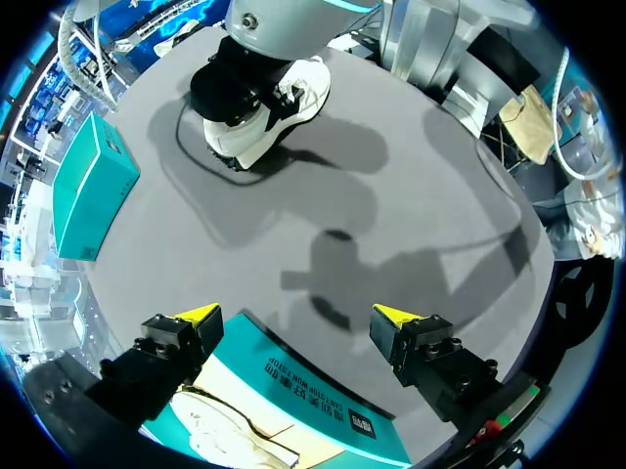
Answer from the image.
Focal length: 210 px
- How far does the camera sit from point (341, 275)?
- ~31.0 centimeters.
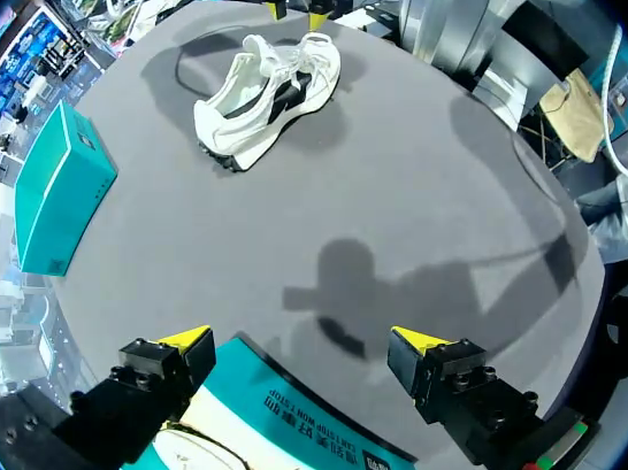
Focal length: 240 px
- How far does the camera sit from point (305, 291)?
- ~31.2 centimeters.
